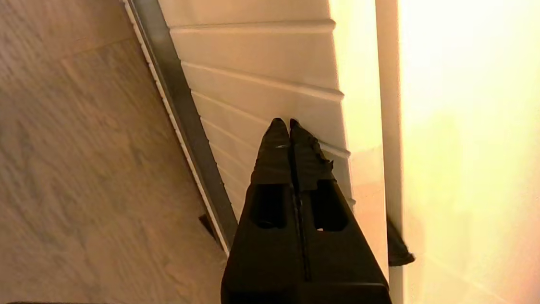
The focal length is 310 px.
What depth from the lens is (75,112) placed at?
40.6cm

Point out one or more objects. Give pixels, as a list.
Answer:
- strip (176,95)

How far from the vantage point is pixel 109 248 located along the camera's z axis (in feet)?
1.621

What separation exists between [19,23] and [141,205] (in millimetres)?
294

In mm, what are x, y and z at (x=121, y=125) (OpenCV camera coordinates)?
(-218, -38, 445)

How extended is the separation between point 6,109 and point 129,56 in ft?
0.528

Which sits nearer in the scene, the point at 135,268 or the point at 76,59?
the point at 76,59

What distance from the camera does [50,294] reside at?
0.462 metres

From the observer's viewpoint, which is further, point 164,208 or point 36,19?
point 164,208

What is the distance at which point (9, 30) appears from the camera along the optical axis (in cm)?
33.8

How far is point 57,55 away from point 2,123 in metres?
0.107

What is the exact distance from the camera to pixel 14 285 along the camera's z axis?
43.0 cm

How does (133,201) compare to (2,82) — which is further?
(133,201)

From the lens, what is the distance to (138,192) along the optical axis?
1.615 ft

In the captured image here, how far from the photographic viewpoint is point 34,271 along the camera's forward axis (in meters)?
0.439

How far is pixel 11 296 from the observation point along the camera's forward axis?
1.417 ft

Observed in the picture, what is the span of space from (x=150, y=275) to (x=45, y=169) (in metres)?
0.262

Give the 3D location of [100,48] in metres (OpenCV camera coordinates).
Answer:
(-0.222, -0.135, 0.395)
